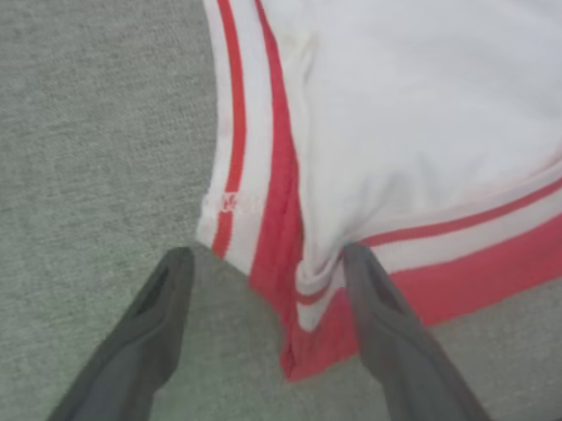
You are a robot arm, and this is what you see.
<question>What's the depth to the point at (357, 270)?</question>
<answer>9.3 cm</answer>
<question>What's the spatial distance between the point at (555, 75) and the point at (357, 270)?</question>
<answer>9.7 cm</answer>
<question>Camera distance of the point at (458, 238)?</question>
<answer>11.7 cm</answer>
<question>Distance between the point at (343, 346) and the point at (531, 300) please</question>
<answer>6.0 cm</answer>
<question>Depth to the point at (531, 300), please.</question>
<answer>12.0 cm</answer>
<question>Could you tell me how far apart the point at (293, 380) and the point at (69, 250) really are?</question>
<answer>7.2 cm</answer>
<question>So how far away from us is the point at (293, 380) in this picture?</question>
<answer>11.2 cm</answer>
<question>Depth to the point at (343, 346), please.</question>
<answer>11.3 cm</answer>
